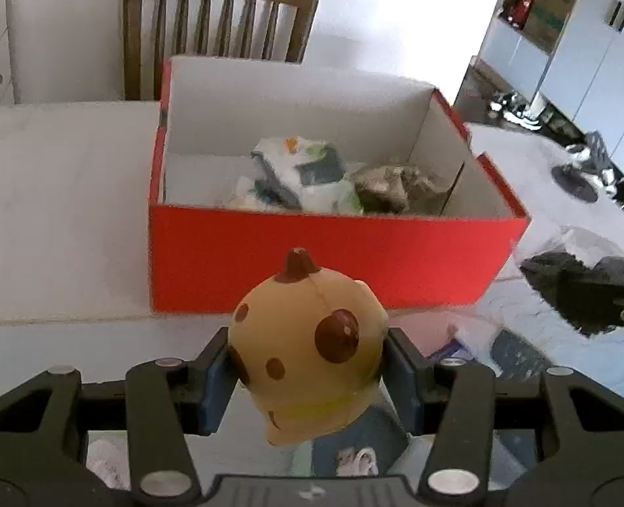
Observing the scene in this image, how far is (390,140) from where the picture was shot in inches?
20.53

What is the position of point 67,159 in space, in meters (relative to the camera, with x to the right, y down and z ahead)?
(-0.246, -0.092, 0.445)

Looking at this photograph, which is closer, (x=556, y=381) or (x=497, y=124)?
(x=556, y=381)

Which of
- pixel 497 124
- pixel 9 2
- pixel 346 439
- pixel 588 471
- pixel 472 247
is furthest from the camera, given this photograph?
pixel 497 124

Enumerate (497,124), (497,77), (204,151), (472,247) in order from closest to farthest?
(472,247) < (204,151) < (497,124) < (497,77)

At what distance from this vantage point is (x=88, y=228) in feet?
1.284

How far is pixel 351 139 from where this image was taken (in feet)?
1.682

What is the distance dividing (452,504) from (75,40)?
123.7 cm

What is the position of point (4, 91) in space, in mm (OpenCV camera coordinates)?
(-713, -363, 928)

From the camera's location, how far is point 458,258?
364 mm

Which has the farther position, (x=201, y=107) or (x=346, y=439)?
(x=201, y=107)

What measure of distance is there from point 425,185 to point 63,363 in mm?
350

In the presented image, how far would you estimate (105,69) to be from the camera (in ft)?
3.556

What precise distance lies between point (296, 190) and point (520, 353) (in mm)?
240

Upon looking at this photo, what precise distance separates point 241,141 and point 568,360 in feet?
1.266

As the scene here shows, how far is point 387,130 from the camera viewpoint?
51.1cm

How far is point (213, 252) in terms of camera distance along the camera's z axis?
1.019 ft

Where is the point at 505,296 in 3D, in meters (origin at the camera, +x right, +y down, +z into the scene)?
(0.184, 0.043, 0.443)

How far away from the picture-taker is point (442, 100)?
1.540ft

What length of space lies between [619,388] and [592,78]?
2.325 metres

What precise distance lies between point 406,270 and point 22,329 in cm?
28.9

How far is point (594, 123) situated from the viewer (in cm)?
217.6

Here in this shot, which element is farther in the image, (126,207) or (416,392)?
(126,207)
